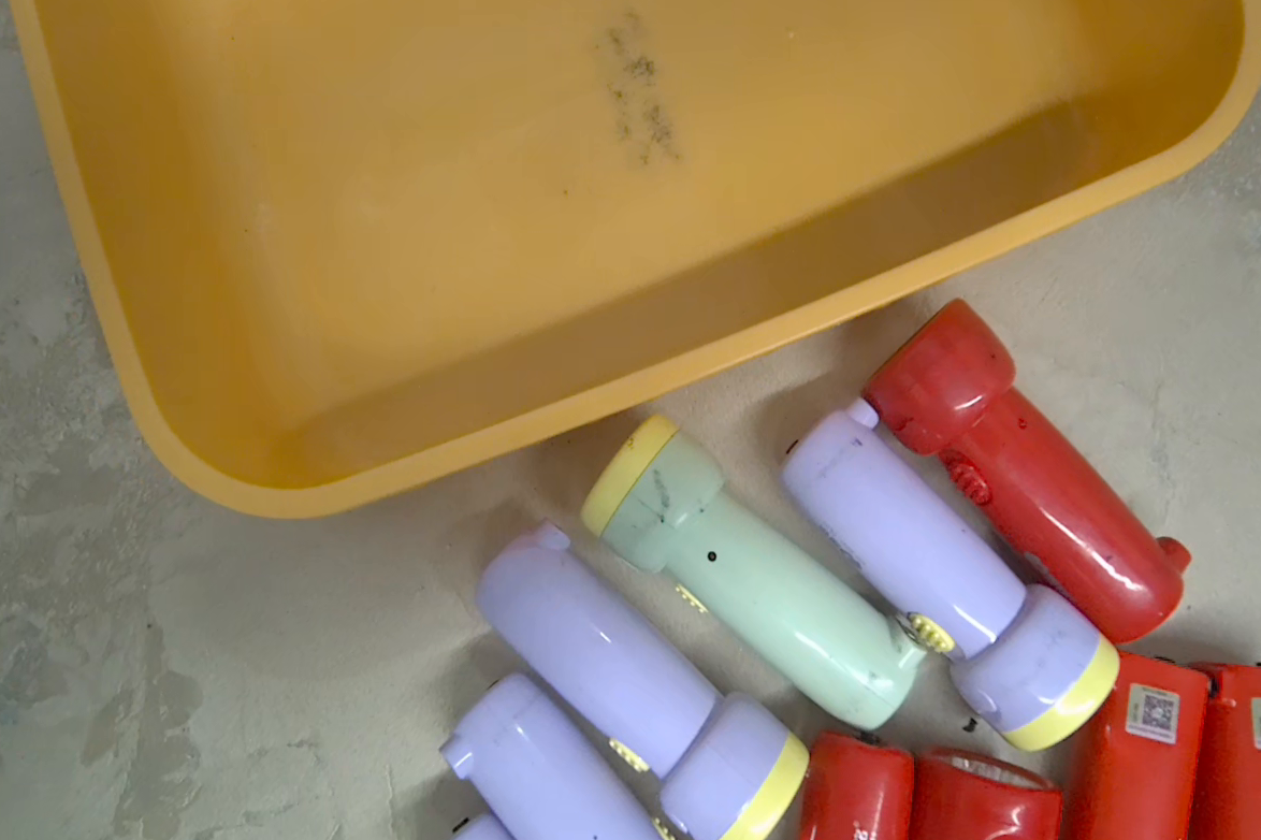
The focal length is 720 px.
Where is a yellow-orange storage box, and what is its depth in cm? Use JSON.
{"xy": [595, 170], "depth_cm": 27.9}
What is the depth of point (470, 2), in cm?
28.6
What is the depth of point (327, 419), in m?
0.271
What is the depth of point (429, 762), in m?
0.262
